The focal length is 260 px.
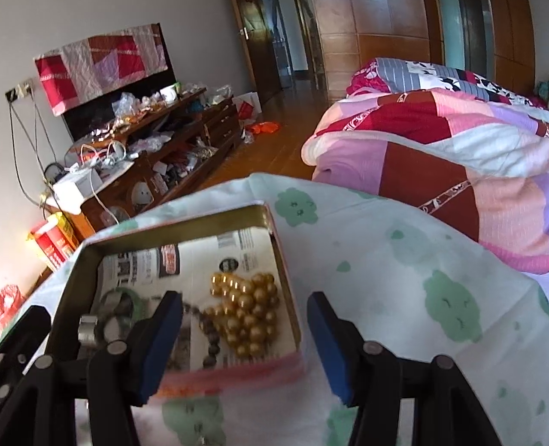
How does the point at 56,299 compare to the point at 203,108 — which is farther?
the point at 203,108

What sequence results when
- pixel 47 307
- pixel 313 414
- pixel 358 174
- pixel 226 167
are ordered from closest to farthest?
pixel 313 414 → pixel 47 307 → pixel 358 174 → pixel 226 167

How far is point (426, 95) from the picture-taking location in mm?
564

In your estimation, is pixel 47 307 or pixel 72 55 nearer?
pixel 47 307

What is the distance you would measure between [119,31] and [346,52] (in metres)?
2.183

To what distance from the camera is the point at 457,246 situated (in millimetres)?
201

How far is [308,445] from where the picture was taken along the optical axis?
4.56 inches

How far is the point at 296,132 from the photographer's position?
6.983 feet

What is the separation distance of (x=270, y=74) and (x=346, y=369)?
365.9cm

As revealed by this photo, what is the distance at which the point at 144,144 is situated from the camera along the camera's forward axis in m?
1.188

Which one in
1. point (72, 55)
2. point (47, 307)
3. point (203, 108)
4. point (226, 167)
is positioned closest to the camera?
point (47, 307)

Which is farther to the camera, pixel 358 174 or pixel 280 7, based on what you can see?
pixel 280 7

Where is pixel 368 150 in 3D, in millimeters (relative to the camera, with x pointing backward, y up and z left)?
(-444, 131, -172)

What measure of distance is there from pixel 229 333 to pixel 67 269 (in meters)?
0.236

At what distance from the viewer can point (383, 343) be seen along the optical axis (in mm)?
161

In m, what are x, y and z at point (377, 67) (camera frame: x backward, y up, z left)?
(-0.970, 0.692, -0.487)

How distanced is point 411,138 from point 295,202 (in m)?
0.452

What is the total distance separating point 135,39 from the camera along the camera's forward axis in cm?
115.6

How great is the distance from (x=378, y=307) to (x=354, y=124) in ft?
1.994

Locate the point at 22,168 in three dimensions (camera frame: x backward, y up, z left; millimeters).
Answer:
(-830, 292, 1229)

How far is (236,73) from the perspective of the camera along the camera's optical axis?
2467 millimetres

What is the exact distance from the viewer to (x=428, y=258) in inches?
7.92

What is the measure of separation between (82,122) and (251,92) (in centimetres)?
187.4
